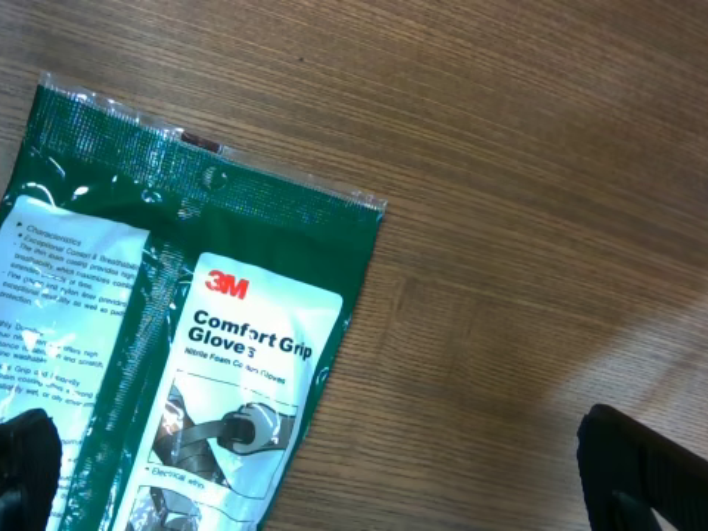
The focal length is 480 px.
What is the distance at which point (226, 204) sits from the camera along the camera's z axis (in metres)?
0.20

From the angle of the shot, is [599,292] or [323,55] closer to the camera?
[323,55]

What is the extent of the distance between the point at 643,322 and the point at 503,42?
160mm

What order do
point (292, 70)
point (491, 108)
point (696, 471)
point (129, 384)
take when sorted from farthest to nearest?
point (491, 108) > point (292, 70) > point (129, 384) > point (696, 471)

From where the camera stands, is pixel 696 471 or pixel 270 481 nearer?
pixel 696 471

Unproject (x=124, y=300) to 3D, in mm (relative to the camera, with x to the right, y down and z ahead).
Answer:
(-91, 14, 185)

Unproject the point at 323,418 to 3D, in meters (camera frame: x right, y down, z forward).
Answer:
(-0.014, 0.068, 0.211)

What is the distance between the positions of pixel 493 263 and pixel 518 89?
3.39 inches

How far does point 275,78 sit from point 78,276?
0.12 m

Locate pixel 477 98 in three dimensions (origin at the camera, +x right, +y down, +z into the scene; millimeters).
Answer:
(58, -80, 232)

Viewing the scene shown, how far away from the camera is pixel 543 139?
9.47 inches

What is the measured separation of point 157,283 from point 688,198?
0.27 meters

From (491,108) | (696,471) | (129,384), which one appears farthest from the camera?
(491,108)

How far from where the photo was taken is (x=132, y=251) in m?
0.19

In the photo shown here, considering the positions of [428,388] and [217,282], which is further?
[428,388]

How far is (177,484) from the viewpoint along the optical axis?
7.25 inches

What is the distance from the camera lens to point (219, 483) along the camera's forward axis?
191 millimetres

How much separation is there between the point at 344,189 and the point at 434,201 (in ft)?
0.14

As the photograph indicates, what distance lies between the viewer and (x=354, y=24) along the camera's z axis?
0.709ft

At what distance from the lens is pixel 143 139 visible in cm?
19.2

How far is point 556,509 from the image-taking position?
240 mm

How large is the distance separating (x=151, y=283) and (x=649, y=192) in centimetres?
25.0

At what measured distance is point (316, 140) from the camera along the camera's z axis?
0.21 metres
